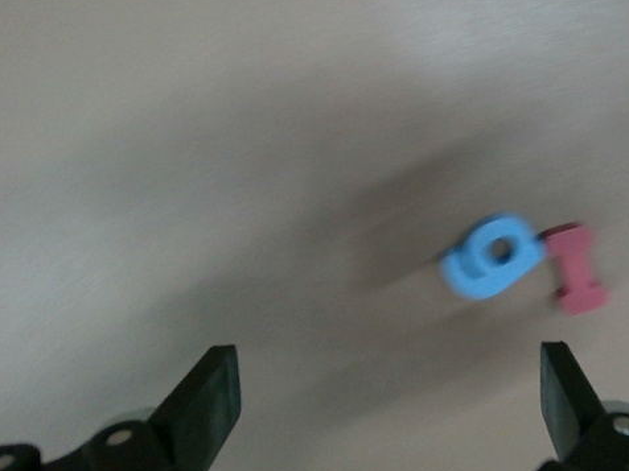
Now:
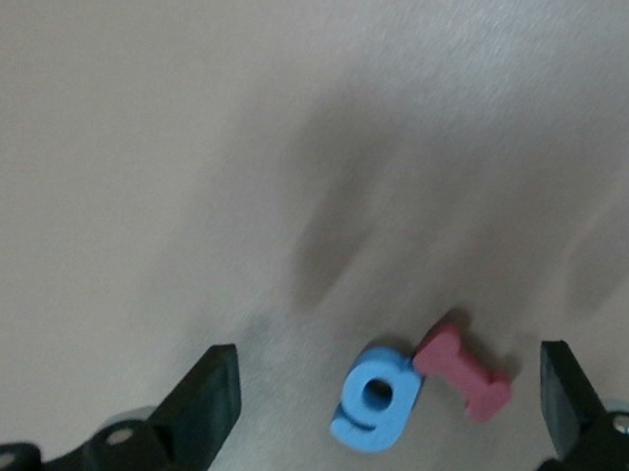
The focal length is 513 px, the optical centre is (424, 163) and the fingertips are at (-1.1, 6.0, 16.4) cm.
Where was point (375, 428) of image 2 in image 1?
[484, 276]
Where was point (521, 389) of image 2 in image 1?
[615, 301]
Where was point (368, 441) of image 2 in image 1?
[471, 284]
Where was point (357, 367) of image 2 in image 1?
[490, 223]
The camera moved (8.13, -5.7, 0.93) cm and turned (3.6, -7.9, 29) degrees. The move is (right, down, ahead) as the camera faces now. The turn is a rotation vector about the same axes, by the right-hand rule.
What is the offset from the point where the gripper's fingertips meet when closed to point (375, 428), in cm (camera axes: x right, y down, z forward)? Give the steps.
Match in image 1: (484, 276)
Lens distortion: small
Without the rotation = (484, 276) rotated by (-3.6, 7.9, -29) degrees = (614, 250)
Parallax in x = 614 − 375 = 239 px
Pixels from centre = 614 − 424 = 190 px
Depth = (focal length × move right − pixels from centre × move ahead) / parallax = (513 × 8.13 − 190 × 0.93) / 239 = (4170.69 − 176.7) / 239 = 3993.99 / 239 = 16.7 cm
Right of the camera = (x − centre x) × depth / focal length = (375 − 424) × 16.7 / 513 = -1.6 cm
Down from the camera = (y − centre y) × depth / focal length = (428 − 163) × 16.7 / 513 = 8.6 cm
From the fingertips = (right, down, depth) − fingertips = (-1.6, 8.6, 16.7) − (-1.1, 6.0, 16.4) = (-0.5, 2.6, 0.3) cm
Would the fingertips close on that exact spot? no
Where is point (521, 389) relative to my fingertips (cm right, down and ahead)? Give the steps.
Match in image 1: (615, 301)
Lens distortion: small
Without the rotation = (615, 301) rotated by (-3.6, 7.9, -29) degrees = (757, 207)
Parallax in x = 757 − 521 = 236 px
Pixels from centre = 757 − 424 = 333 px
Depth = (focal length × move right − pixels from centre × move ahead) / parallax = (513 × 8.13 − 333 × 0.93) / 236 = (4170.69 − 309.69) / 236 = 3861 / 236 = 16.4 cm
Right of the camera = (x − centre x) × depth / focal length = (521 − 424) × 16.4 / 513 = 3.1 cm
Down from the camera = (y − centre y) × depth / focal length = (389 − 163) × 16.4 / 513 = 7.2 cm
From the fingertips = (right, down, depth) − fingertips = (3.1, 7.2, 16.4) − (-1.1, 6.0, 16.4) = (4.2, 1.2, 0.0) cm
Would the fingertips close on that exact spot? maybe
